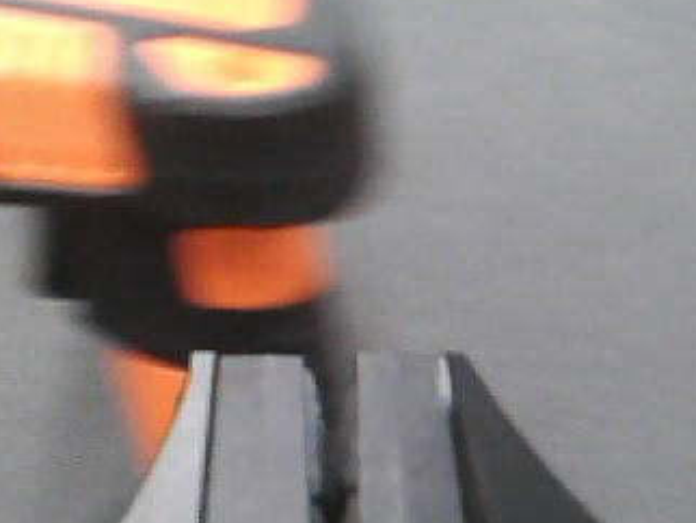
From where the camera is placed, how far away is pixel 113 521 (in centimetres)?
29.5

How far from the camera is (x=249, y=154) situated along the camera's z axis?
17.1 cm

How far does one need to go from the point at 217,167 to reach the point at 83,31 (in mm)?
30

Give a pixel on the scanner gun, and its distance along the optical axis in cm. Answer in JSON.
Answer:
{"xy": [29, 70], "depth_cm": 15.5}

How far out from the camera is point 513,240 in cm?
37.7

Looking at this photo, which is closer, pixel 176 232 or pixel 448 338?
pixel 176 232

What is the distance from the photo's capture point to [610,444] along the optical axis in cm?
30.5

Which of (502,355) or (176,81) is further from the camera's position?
(502,355)

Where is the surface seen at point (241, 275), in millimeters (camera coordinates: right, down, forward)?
(-20, 3, 201)

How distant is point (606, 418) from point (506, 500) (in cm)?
23.0

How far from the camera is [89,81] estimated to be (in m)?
0.158

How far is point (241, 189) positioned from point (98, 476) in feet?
0.517

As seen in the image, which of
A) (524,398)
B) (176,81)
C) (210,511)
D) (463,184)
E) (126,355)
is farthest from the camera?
(463,184)

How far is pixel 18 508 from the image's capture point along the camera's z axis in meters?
0.299

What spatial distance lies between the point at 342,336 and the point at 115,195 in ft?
0.595

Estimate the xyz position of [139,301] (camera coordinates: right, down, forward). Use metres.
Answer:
(-0.040, 0.008, 0.204)

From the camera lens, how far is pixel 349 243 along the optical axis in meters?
0.381

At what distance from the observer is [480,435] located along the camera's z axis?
100 millimetres
